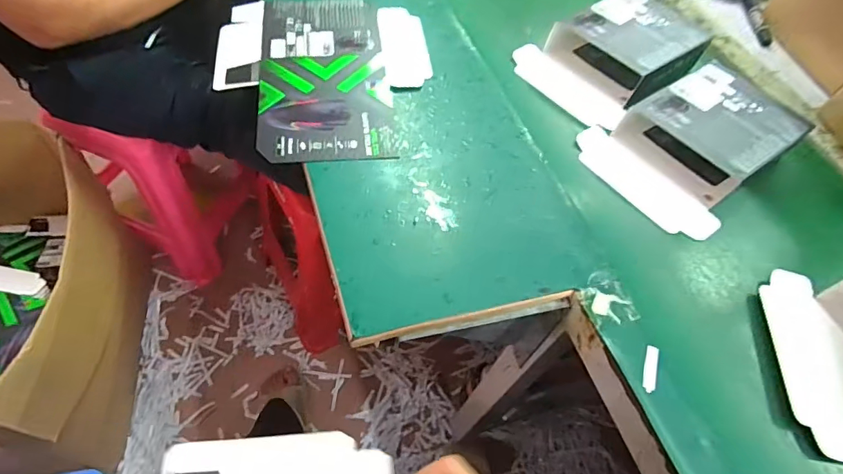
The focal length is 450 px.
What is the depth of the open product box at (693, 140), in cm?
58.5
